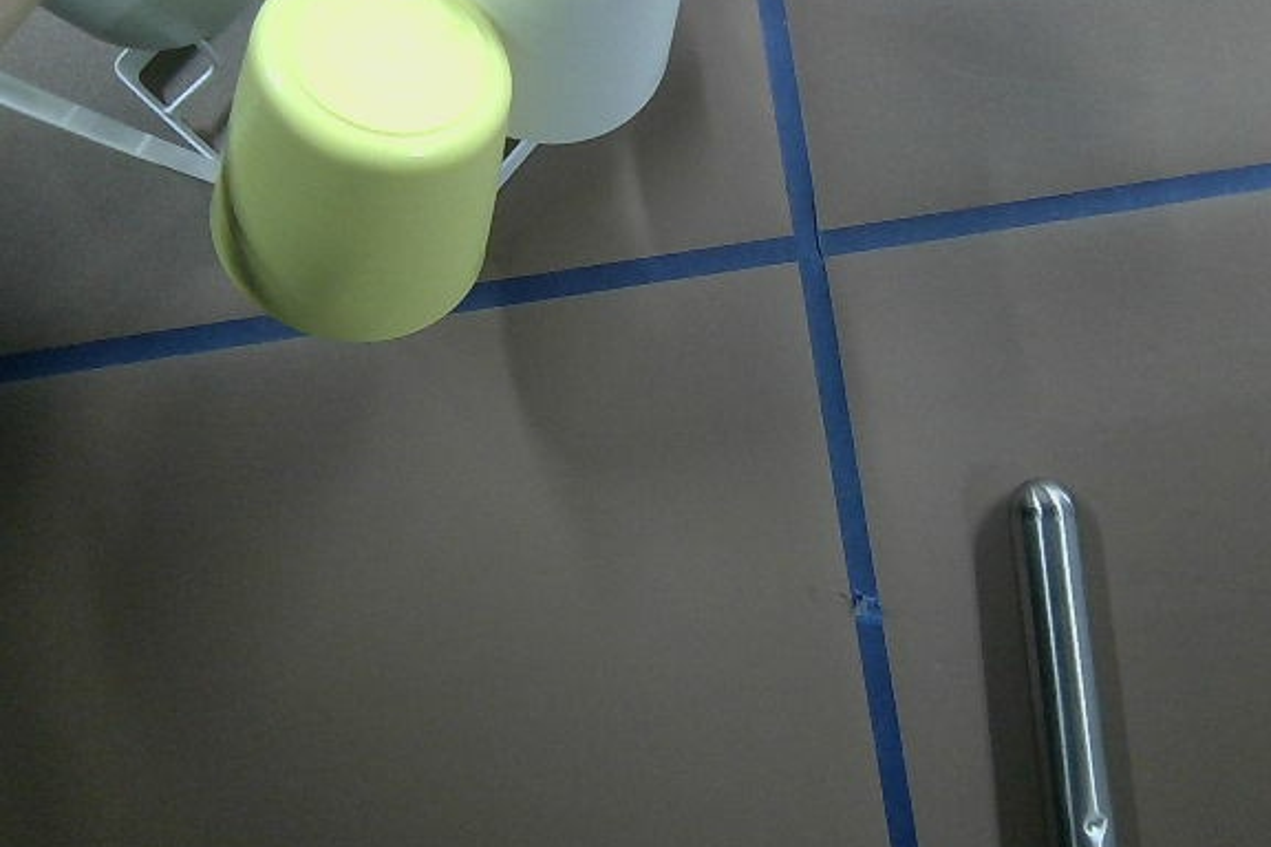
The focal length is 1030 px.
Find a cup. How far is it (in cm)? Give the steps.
Location: (360, 170)
Endpoints: (229, 121), (497, 179)
Span in pixels = sqrt((497 - 229)**2 + (179 - 121)**2) = 274 px
Physical span ~ 6.1 cm
Distance from the camera = focal length * physical span / span in pixels = 1030 * 6.1 / 274 = 22.9 cm
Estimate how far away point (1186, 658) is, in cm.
37.8
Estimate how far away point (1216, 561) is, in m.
0.379
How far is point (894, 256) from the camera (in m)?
0.379
